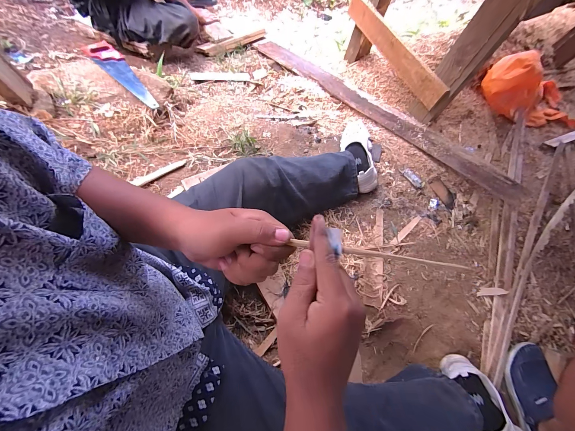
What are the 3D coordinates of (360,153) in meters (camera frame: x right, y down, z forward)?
(0.246, -0.210, 0.847)

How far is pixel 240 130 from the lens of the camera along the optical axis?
1051 mm

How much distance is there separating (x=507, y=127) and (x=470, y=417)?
1.19 m

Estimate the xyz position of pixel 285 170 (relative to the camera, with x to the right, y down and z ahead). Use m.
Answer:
(-0.004, -0.120, 0.670)

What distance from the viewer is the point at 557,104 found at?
4.206 ft

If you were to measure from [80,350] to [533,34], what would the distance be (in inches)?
80.04

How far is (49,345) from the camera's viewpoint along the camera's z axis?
206 millimetres

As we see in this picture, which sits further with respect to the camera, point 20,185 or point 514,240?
point 514,240

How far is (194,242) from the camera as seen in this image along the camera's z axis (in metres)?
0.26

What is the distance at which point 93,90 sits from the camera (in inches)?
35.93

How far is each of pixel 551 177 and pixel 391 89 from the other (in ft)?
2.50

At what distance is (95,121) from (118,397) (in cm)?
95.7

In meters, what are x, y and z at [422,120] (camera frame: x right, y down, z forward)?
(0.572, -0.403, 1.072)

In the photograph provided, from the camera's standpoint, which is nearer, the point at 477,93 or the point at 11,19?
the point at 477,93

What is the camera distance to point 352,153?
0.83 meters

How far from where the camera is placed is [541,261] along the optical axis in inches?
35.02

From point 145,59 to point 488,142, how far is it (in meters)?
1.78

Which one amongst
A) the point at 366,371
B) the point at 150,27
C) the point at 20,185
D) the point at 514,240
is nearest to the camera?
the point at 20,185

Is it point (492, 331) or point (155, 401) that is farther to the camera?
point (492, 331)

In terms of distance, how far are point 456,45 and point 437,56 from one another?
0.22 meters

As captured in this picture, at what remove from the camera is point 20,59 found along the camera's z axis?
122.8cm

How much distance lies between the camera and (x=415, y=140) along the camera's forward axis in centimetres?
102.6

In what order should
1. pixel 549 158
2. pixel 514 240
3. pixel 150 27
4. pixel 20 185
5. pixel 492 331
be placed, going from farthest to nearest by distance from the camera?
pixel 150 27
pixel 549 158
pixel 514 240
pixel 492 331
pixel 20 185
